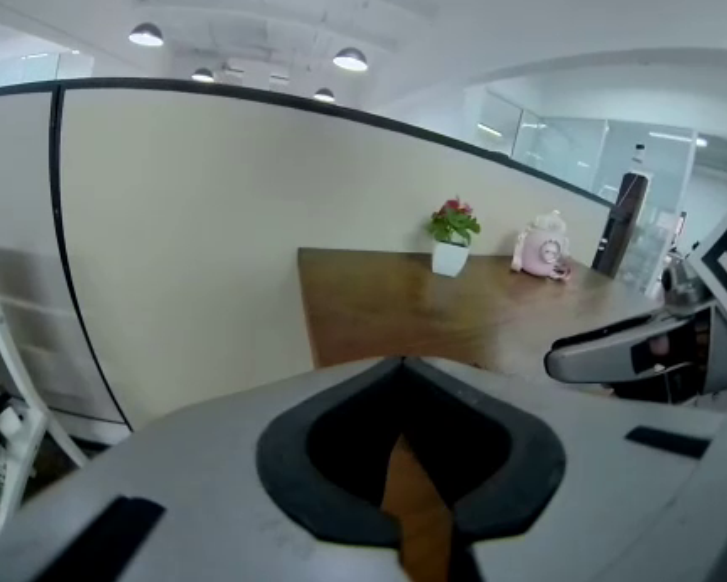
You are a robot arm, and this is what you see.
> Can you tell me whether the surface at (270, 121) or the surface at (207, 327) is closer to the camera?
It's the surface at (270, 121).
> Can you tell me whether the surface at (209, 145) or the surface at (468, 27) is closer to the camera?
It's the surface at (209, 145).
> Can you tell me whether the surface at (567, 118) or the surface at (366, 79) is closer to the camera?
It's the surface at (567, 118).
